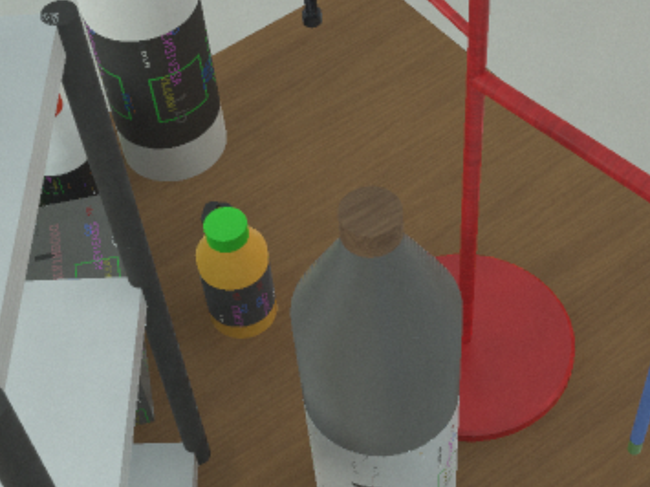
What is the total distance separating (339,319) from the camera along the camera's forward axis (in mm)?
586

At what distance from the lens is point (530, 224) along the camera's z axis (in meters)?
0.941

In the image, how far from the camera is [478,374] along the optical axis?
0.846 metres

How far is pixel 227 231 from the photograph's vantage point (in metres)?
0.823

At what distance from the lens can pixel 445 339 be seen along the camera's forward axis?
601mm

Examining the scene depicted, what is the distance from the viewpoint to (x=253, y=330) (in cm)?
88.9

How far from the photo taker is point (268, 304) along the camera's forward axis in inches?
34.68

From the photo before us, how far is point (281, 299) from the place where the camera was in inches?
35.97

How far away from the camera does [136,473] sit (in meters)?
0.812
